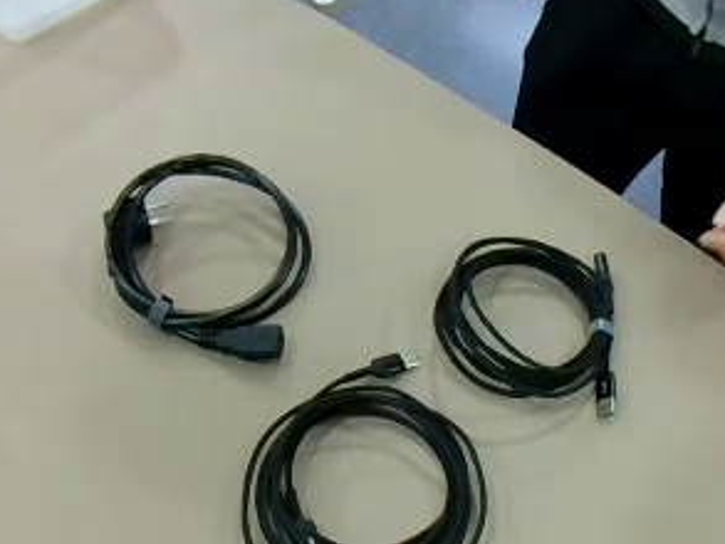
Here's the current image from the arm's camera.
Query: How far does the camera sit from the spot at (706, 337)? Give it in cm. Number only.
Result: 64.4
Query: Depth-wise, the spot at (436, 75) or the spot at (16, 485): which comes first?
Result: spot at (16, 485)
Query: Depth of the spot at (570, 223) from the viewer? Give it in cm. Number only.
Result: 70.8
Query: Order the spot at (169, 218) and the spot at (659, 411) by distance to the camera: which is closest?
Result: spot at (659, 411)
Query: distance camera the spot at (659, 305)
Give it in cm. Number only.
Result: 66.0
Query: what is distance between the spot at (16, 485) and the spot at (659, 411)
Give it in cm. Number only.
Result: 44.9
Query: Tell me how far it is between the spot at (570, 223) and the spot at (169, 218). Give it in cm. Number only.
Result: 31.9
